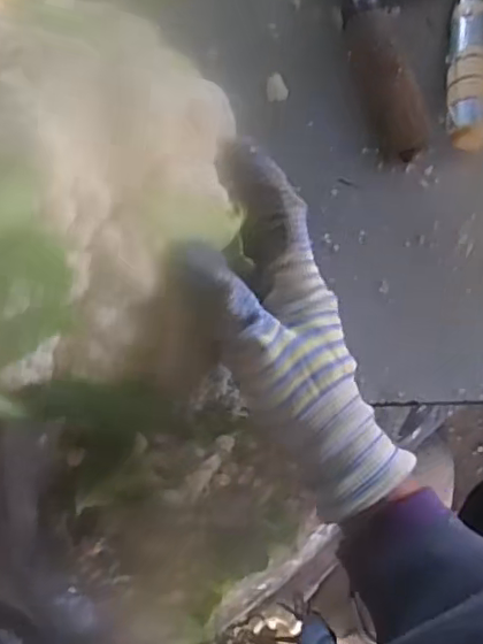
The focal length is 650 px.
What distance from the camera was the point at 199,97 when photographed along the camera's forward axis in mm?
304

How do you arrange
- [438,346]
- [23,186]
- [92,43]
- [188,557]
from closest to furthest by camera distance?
[23,186], [92,43], [438,346], [188,557]

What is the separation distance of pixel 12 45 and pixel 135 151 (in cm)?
6.2

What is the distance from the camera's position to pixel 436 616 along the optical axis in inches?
10.26

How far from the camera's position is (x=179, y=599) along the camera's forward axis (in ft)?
2.009

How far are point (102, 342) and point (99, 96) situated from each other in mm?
101

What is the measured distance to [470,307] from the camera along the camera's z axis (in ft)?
1.292

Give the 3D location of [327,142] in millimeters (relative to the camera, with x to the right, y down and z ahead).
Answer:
(52, -108, 405)

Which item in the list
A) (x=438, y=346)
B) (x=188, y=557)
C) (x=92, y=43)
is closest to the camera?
(x=92, y=43)

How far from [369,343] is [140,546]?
0.368 meters

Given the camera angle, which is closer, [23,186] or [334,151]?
[23,186]

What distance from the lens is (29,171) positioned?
0.242m

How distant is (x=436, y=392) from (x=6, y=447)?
0.385 m

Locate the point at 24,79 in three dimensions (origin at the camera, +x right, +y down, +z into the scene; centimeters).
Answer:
(-8.5, -9.4, 25.9)

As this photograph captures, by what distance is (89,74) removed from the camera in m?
0.268

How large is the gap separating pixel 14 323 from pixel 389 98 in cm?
25.3

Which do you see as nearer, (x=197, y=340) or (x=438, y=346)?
(x=197, y=340)

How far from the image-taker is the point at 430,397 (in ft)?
1.260

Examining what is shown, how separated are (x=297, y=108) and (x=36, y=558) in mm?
439

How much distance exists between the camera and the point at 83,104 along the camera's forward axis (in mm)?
262

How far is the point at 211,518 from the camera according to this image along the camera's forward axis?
63.2cm

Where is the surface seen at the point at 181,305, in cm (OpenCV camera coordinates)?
(-2.7, -0.7, 28.5)
